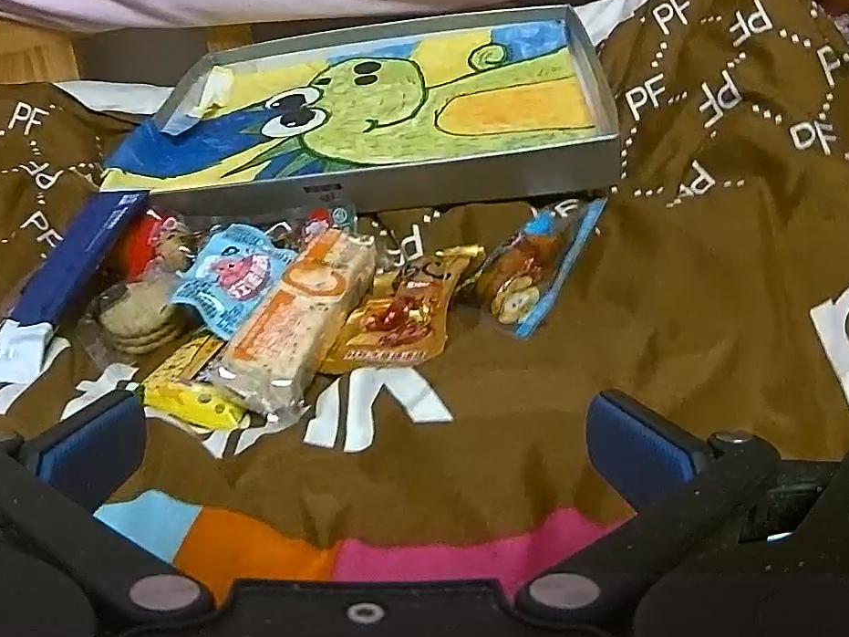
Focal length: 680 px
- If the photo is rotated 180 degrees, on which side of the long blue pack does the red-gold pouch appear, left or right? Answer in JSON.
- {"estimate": "left"}
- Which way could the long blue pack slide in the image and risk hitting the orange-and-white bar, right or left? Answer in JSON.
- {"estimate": "right"}
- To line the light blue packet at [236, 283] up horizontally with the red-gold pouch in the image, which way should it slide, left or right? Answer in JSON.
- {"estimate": "right"}
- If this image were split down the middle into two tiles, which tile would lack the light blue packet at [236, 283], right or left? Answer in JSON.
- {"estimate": "right"}
